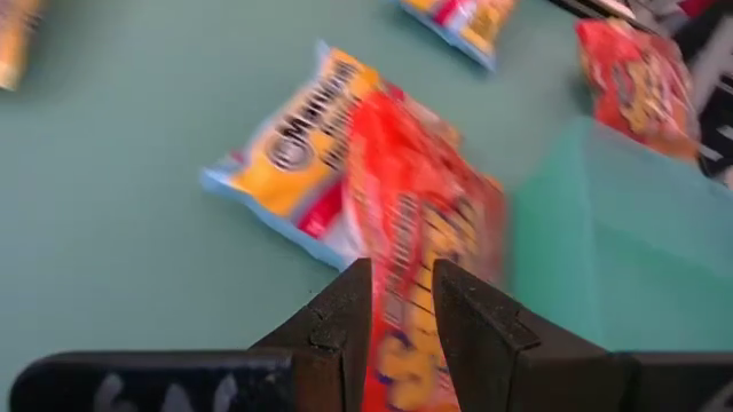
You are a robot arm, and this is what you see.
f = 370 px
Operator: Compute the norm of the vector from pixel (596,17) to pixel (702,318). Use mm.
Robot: roughly 421 millimetres
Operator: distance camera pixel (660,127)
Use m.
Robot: Pixel (660,127) sits about 0.356 metres away.
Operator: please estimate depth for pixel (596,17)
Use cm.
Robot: Its depth is about 50.7 centimetres.
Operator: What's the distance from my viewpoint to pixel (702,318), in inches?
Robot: It's 10.9 inches away.
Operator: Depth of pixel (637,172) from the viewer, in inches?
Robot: 10.3 inches or so.
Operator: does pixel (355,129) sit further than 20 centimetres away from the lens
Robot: nope
